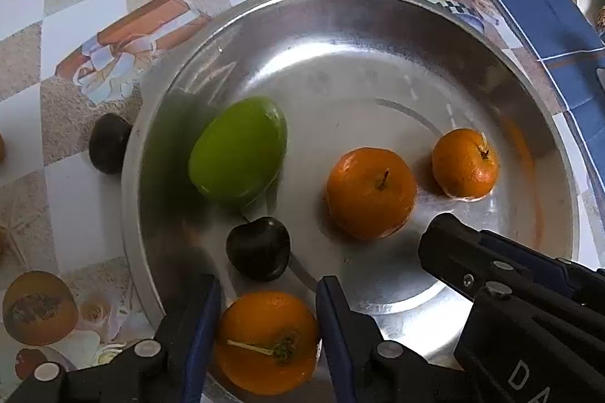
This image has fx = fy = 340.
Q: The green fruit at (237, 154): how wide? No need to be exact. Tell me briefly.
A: The green fruit at (237, 154): about 0.04 meters.
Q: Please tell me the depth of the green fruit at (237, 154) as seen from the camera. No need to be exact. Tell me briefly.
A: Depth: 0.14 meters.
